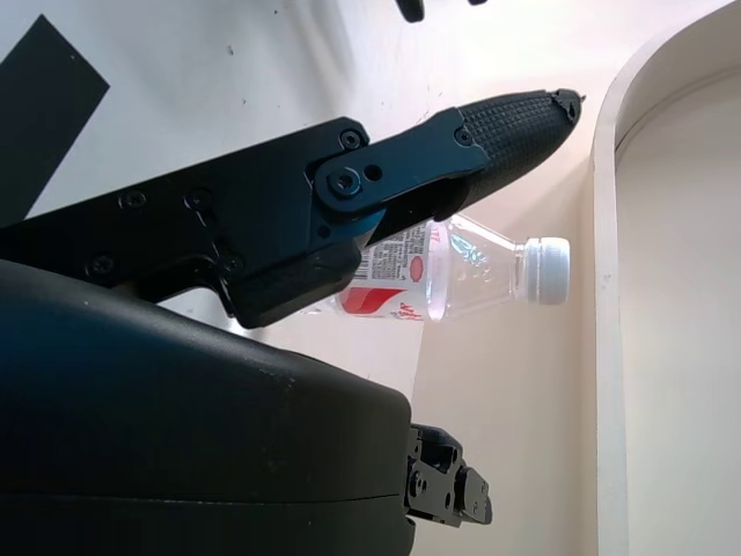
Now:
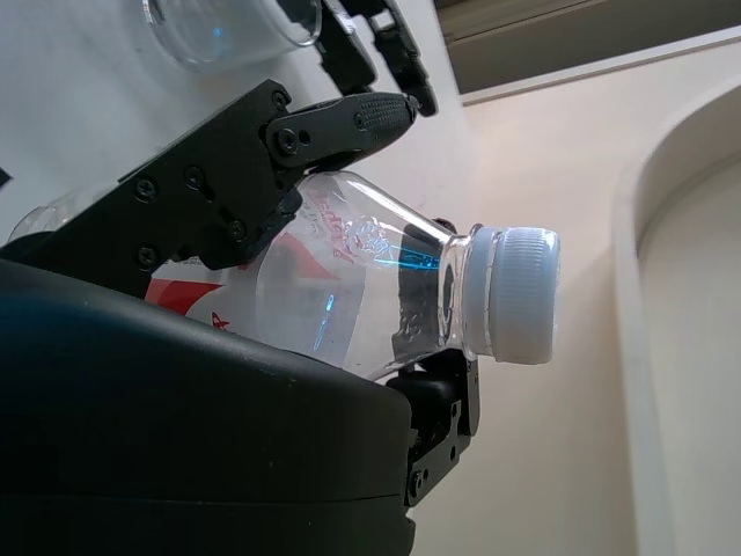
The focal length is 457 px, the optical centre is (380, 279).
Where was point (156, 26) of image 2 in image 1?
out of view
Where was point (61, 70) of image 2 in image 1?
out of view
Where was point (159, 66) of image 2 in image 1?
out of view
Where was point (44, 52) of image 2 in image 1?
out of view
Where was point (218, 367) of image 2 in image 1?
on the gripper
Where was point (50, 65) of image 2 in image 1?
out of view
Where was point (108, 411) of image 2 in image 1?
on the gripper
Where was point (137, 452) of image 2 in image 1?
on the gripper
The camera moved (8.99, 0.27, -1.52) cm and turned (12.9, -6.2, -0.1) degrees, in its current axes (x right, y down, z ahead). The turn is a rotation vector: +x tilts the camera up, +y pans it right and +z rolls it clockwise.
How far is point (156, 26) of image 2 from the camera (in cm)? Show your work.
In image 1: out of view, so can't triangulate
Depth ≈ 28.1 cm
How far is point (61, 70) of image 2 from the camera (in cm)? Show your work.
In image 1: out of view, so can't triangulate
Depth ≈ 23.7 cm
